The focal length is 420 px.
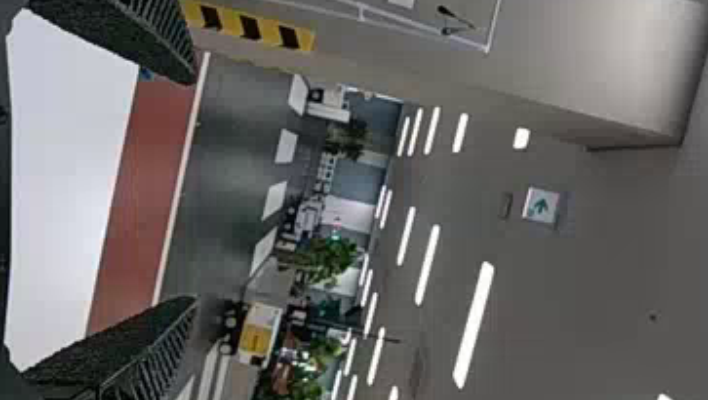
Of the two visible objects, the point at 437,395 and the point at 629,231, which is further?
the point at 437,395

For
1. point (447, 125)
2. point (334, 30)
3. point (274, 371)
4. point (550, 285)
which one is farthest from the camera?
point (274, 371)

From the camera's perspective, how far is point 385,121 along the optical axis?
457.30 inches

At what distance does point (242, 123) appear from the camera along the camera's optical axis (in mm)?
4304

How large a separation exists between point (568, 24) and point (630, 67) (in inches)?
14.78

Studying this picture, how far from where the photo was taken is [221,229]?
14.694 ft

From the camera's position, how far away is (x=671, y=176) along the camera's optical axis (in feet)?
6.761

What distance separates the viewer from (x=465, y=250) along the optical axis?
5.031 metres

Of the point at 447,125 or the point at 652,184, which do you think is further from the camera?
the point at 447,125

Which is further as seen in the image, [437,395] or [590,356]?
[437,395]

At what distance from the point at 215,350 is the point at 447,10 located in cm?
503.7

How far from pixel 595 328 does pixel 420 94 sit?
5.569 ft

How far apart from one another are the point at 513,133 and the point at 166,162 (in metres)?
3.283

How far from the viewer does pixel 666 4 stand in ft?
6.493

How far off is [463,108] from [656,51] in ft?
3.311

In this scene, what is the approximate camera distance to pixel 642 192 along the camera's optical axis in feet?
7.369

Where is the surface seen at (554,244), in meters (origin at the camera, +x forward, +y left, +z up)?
(3.037, -1.464, -0.327)

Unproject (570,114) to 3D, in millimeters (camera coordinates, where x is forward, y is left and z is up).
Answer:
(2097, -1100, 436)

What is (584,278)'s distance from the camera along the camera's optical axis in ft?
8.562

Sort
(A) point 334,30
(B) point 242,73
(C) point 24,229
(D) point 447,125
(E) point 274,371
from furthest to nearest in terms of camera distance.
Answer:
1. (E) point 274,371
2. (D) point 447,125
3. (B) point 242,73
4. (A) point 334,30
5. (C) point 24,229

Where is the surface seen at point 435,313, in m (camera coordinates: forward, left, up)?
(5.673, -1.102, -1.516)

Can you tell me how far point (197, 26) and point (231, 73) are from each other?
156.0cm

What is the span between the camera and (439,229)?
6428 mm
